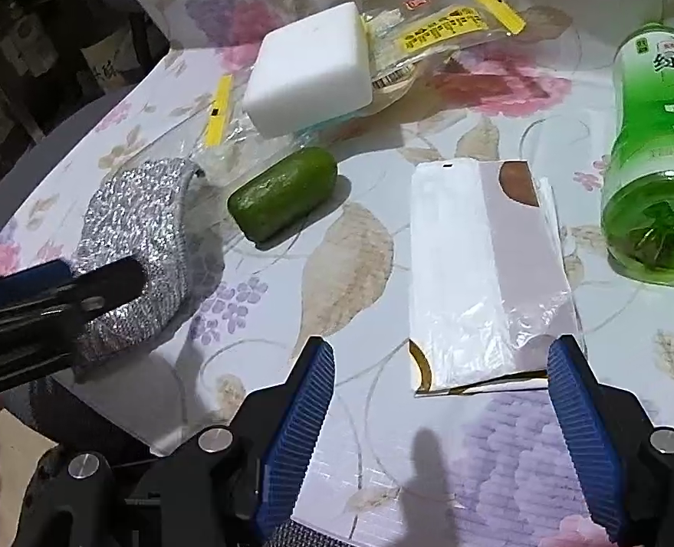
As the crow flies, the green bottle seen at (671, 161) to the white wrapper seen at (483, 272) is 0.097 m.
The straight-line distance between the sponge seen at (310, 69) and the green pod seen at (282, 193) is 0.073 m.
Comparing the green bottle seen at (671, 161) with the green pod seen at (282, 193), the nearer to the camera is the green bottle.
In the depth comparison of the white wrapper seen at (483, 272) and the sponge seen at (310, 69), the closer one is the white wrapper.
